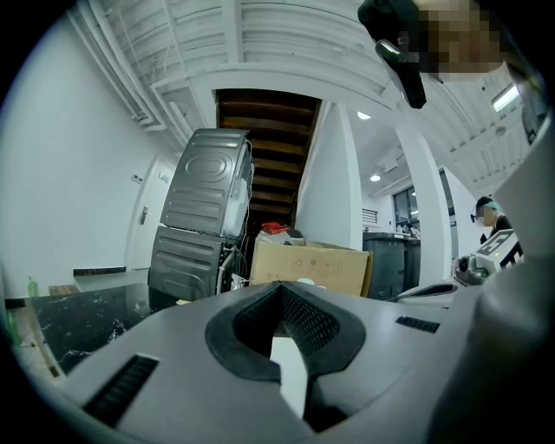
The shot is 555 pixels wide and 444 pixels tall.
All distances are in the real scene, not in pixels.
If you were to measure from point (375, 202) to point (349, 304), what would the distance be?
27.534 feet

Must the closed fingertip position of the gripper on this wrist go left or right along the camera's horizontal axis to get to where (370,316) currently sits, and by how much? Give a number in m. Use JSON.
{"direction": "right", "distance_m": 0.039}

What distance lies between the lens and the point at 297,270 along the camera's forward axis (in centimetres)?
49.6

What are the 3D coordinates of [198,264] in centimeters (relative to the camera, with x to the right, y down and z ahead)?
(-48.6, 28.9, 69.6)

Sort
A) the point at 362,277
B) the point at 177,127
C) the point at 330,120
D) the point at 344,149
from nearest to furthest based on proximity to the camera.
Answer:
the point at 362,277
the point at 344,149
the point at 330,120
the point at 177,127

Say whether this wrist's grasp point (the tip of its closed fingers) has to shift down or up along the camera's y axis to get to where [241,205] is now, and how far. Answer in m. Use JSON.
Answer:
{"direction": "up", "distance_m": 0.140}

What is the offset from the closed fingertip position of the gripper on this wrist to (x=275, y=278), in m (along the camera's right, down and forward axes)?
(-0.020, 0.189, 0.378)

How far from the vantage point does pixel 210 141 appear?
34.35 inches

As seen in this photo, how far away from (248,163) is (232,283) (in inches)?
39.89

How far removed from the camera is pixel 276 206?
2478 millimetres

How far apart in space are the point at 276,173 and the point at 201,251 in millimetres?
1621

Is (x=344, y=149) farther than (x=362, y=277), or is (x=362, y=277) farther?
(x=344, y=149)

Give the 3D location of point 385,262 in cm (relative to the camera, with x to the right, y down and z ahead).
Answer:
(86.5, 36.3, 85.2)

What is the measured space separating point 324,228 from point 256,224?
164.3cm

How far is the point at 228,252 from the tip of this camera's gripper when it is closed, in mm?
815

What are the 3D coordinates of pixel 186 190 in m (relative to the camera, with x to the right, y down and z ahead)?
(-0.632, -0.186, 0.779)

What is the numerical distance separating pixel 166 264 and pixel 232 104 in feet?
5.90

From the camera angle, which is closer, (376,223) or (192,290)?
(192,290)

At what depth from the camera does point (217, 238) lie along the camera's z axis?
0.75 m

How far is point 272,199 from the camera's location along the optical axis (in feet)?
7.42

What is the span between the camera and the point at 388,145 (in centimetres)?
382.2

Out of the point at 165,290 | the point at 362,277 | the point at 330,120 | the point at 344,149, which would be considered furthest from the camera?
the point at 330,120

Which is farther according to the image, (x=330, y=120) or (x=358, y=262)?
(x=330, y=120)

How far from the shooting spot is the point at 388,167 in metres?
4.91

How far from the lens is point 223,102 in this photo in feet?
4.03

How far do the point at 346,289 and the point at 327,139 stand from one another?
61.47 inches

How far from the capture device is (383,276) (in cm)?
82.1
